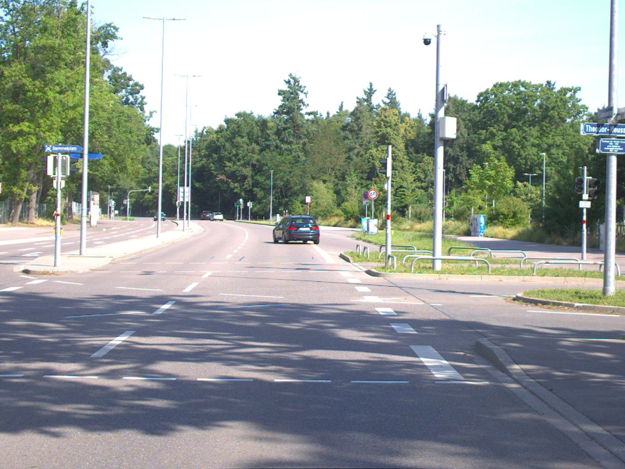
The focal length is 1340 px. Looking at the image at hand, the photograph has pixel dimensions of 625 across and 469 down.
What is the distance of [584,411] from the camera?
10383 millimetres

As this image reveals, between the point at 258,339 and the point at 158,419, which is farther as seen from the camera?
the point at 258,339

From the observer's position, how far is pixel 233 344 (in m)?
15.3

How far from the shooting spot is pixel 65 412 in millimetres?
9970

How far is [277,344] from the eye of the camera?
15.5m

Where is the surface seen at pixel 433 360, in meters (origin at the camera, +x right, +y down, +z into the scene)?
(1.27, 1.31, 13.98)

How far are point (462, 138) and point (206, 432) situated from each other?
24522mm

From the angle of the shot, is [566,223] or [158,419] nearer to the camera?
[158,419]

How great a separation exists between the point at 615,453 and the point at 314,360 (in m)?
5.55

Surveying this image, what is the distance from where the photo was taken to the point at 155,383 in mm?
11876

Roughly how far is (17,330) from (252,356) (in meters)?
4.17

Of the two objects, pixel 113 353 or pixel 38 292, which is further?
pixel 38 292

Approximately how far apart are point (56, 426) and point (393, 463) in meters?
2.61

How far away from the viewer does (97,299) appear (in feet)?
74.5

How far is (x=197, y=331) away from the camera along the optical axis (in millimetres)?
16778

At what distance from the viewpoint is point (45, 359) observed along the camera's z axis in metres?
13.4

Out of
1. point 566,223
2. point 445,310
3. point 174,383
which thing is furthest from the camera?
point 566,223

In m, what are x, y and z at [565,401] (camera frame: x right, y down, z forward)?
(2.05, 1.35, 10.83)

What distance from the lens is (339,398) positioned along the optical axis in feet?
36.4

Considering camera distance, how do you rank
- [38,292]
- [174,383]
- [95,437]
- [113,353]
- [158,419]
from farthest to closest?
[38,292] → [113,353] → [174,383] → [158,419] → [95,437]

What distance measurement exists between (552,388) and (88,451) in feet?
15.8

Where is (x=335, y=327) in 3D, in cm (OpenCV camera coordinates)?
(31, 123, 1777)

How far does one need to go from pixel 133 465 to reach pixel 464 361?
6.57 m
